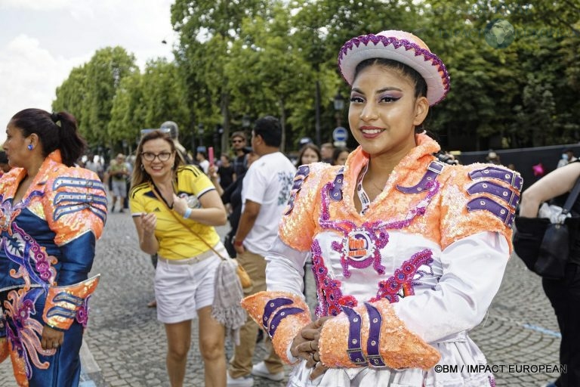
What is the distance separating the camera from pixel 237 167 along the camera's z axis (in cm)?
736

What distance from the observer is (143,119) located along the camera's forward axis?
5338 cm

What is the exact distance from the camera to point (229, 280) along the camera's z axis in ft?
12.2

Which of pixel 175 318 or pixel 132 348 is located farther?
pixel 132 348

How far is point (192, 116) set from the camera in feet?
131

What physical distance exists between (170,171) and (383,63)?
8.14ft

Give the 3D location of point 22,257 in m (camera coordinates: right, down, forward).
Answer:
(-1.36, 0.32, 2.80)

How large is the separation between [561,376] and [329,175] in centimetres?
250

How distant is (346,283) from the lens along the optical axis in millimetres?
1737

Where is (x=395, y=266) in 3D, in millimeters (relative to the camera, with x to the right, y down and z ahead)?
(316, 218, 1654)

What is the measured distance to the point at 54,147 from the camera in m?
3.07

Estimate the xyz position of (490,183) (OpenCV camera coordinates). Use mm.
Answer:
(581, -30, 1602)

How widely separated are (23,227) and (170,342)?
139 centimetres

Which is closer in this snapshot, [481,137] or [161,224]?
[161,224]

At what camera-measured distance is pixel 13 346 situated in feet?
9.38

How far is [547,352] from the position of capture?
4.83 m

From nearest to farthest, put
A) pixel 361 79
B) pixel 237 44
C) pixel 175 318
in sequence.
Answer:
pixel 361 79, pixel 175 318, pixel 237 44

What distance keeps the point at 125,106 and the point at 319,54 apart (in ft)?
146

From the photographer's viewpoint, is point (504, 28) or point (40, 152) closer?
point (40, 152)

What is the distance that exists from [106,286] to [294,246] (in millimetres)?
6574

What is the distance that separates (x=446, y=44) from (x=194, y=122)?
87.1 ft

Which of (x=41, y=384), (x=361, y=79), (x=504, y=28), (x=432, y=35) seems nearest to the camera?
(x=361, y=79)

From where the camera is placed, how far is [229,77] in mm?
27812
